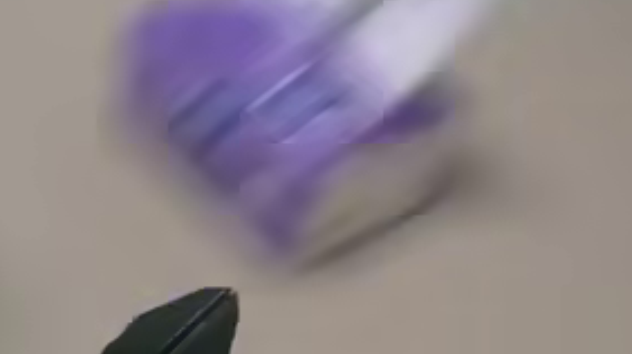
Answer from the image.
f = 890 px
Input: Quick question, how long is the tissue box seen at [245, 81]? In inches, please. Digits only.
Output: 6
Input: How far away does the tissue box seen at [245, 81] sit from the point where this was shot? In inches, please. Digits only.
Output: 15
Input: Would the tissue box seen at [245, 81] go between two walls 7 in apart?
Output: yes
